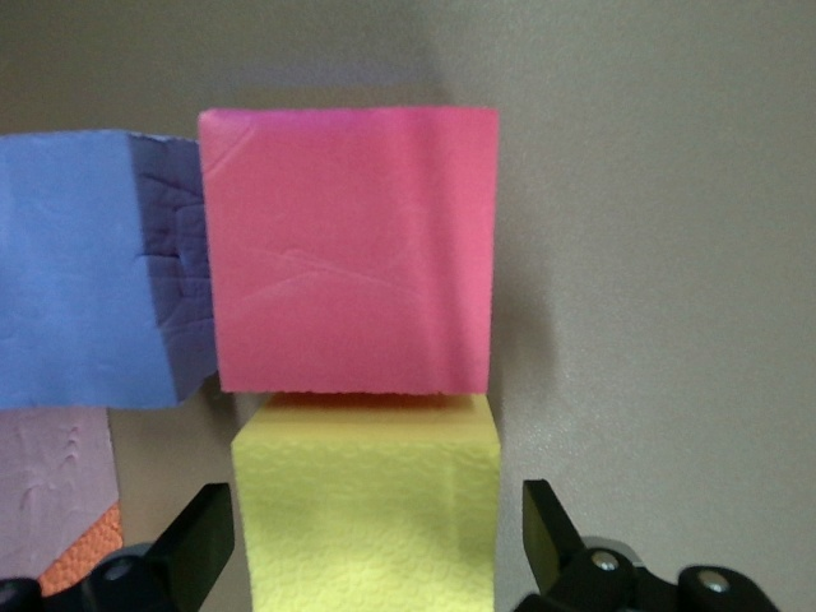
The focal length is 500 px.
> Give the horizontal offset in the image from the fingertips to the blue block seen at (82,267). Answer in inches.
left: 2.3 inches
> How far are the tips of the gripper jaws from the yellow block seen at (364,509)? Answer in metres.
0.057 metres
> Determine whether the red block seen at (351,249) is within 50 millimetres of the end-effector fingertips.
no
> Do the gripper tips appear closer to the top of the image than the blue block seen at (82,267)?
no
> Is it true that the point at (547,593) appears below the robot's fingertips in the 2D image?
yes
